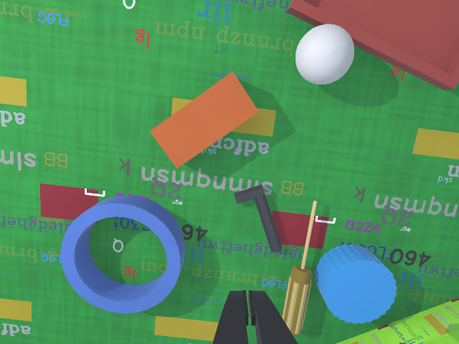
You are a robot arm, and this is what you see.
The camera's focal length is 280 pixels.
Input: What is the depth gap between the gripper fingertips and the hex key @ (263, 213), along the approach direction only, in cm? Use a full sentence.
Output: Counting only the direction the gripper points, the hex key @ (263, 213) is ahead of the jaw tips by 12.2 cm.
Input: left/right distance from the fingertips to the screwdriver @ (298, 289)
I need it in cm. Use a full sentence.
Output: In the left-right direction, the screwdriver @ (298, 289) is displaced from the claw by 5.4 cm right.
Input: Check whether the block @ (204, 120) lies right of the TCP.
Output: no
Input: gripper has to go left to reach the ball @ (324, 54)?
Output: no
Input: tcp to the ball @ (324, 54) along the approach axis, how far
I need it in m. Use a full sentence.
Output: Only counting the approach direction, the ball @ (324, 54) is forward of the fingertip plane by 0.095 m.
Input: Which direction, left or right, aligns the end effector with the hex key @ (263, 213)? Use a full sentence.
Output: Relative to the end effector, the hex key @ (263, 213) falls on the right.
